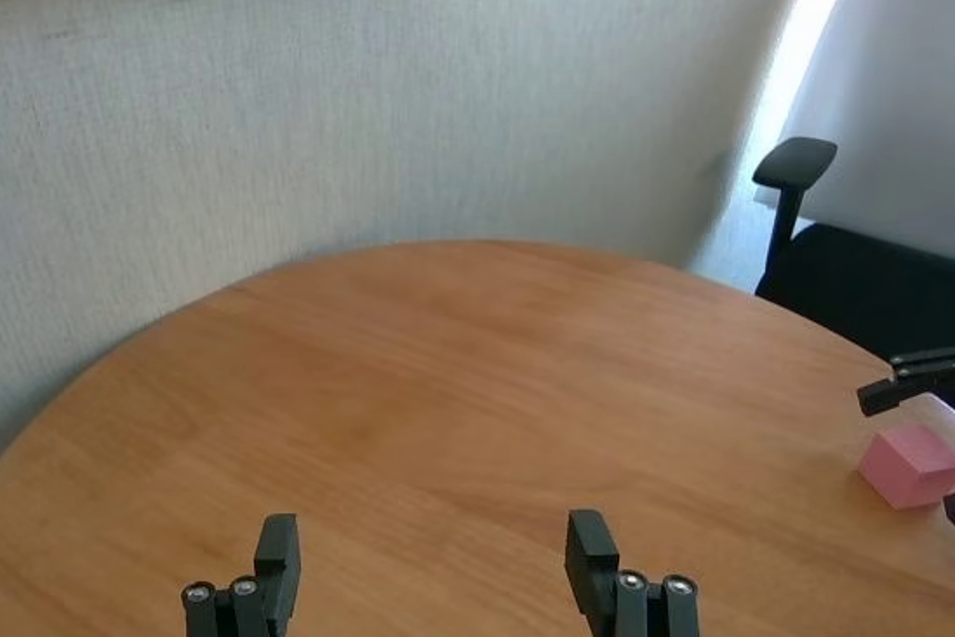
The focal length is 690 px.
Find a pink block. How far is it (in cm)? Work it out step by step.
Location: (907, 465)
Endpoints: (902, 426), (914, 506)
Size in the image = sqrt((914 - 902)**2 + (506 - 426)**2) = 81 px
Actual size ~ 4.2 cm
Distance = focal length * actual size / size in the image = 690 * 4.2 / 81 = 35.8 cm
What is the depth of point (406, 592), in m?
0.330
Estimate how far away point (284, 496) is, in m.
0.379
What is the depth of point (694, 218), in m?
1.229
